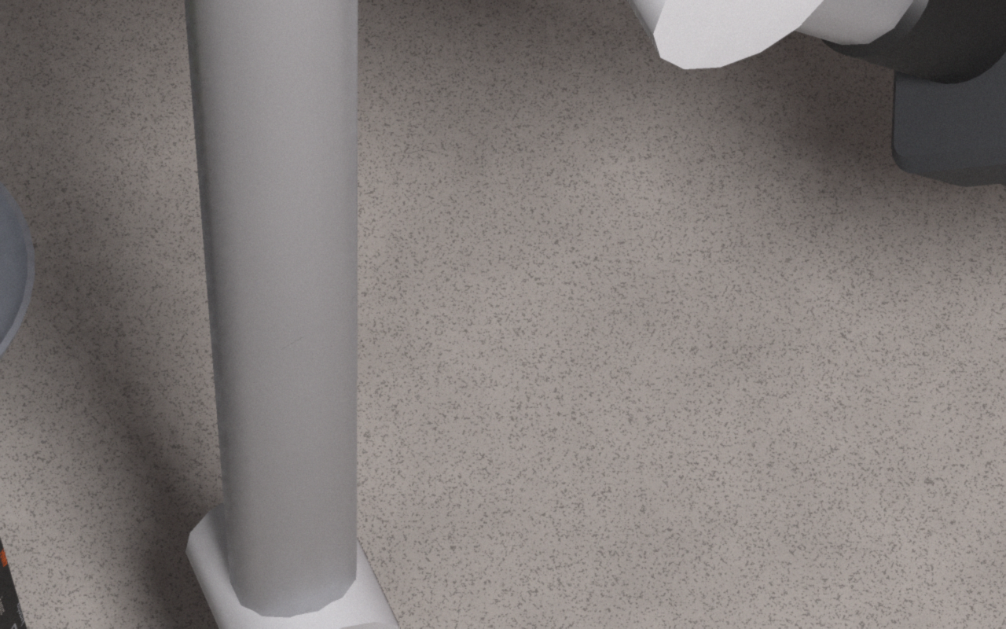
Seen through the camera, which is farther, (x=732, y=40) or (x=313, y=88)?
(x=732, y=40)

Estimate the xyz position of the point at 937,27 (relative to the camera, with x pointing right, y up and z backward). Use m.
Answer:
(0.121, 0.080, -0.828)

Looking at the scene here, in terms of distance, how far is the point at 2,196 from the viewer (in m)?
1.223

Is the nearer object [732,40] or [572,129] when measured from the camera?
[732,40]

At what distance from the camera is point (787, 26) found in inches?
31.12

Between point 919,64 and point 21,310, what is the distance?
0.475m

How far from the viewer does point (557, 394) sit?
1219mm

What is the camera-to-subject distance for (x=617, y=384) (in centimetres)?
122.1

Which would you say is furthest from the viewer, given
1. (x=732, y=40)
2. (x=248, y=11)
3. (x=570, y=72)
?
(x=570, y=72)

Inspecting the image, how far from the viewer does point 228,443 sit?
0.868m

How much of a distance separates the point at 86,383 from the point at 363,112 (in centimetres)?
17.5

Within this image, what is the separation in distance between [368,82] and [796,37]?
19.0 cm

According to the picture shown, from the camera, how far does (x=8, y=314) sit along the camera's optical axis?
1213 millimetres

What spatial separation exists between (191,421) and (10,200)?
11.8cm

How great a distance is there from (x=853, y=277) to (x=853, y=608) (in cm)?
15.4

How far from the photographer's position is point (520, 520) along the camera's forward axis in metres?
1.188

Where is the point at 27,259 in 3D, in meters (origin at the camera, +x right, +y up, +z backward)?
(-0.193, 0.023, -1.207)

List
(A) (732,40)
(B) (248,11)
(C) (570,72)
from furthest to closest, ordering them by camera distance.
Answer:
1. (C) (570,72)
2. (A) (732,40)
3. (B) (248,11)

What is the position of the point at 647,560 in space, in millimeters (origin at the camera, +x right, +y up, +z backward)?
(57, -98, -1180)

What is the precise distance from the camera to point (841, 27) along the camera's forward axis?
0.816m

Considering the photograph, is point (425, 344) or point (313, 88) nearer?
point (313, 88)

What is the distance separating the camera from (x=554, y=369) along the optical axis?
1225 mm

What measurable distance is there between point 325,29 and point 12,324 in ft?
1.752
